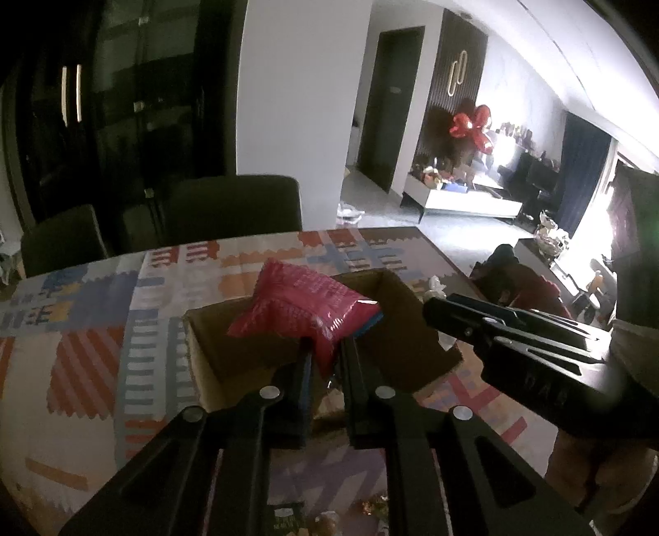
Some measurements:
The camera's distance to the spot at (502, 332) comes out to 0.092 meters.
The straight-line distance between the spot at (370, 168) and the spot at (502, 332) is 3.506 meters.
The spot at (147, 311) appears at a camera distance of 0.376 meters.
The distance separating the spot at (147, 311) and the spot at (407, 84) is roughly 3.027 meters.
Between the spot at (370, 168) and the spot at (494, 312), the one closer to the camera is the spot at (494, 312).
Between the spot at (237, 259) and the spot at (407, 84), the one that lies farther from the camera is the spot at (407, 84).
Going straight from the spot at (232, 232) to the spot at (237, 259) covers 0.132 meters.
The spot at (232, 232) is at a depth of 0.604 meters.
